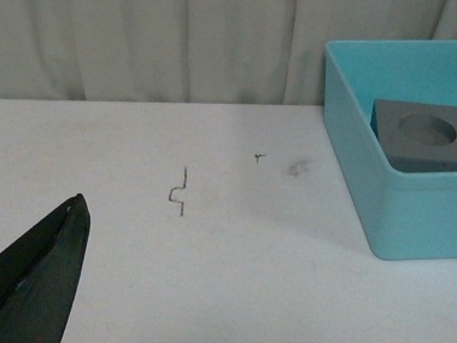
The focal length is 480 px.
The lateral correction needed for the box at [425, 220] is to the right.
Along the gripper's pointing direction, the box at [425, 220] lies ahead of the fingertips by 20.4 cm.
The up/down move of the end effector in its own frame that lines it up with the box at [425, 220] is 20.3 cm down.
